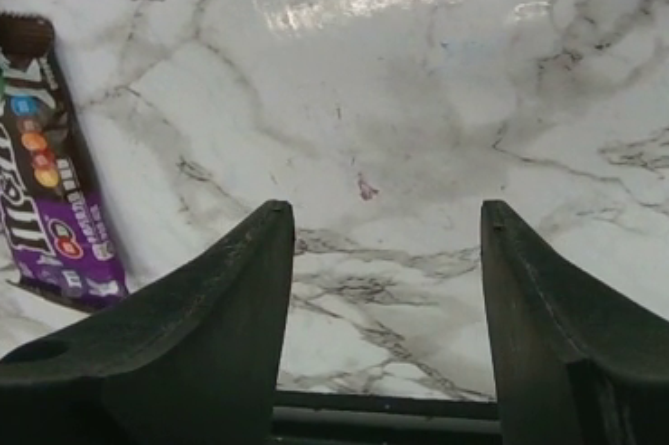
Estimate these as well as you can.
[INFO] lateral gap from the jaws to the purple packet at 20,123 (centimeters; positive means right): -13.6
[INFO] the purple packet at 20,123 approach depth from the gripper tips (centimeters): 8.5
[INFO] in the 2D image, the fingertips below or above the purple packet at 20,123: below
